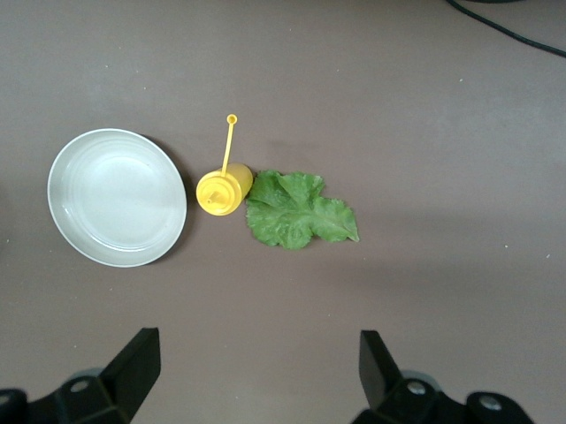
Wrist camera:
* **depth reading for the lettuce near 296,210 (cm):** 49.0
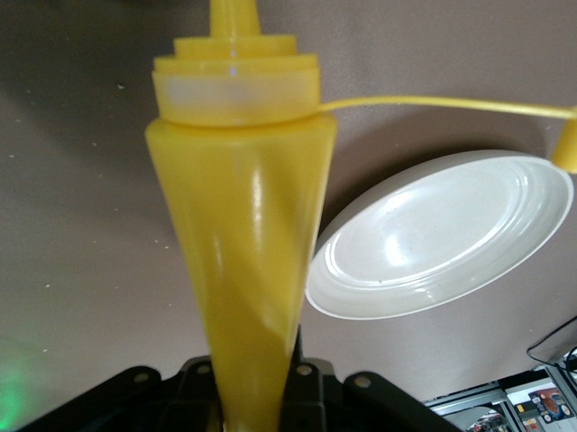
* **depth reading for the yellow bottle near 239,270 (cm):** 7.8
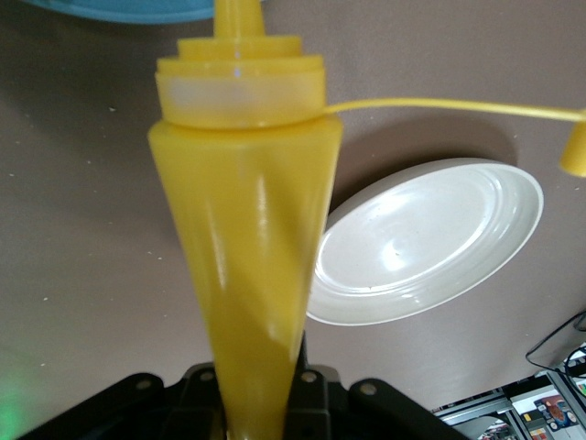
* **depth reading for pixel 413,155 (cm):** 22.6
